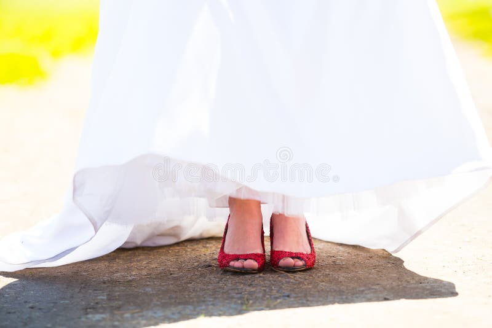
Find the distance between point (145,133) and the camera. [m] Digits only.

1.42

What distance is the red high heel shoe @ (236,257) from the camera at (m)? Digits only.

1.62

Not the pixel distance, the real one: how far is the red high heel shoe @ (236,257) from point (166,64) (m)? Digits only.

0.39

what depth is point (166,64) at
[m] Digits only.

1.47

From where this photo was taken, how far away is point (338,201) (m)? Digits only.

1.60

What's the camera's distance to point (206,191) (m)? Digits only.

1.53

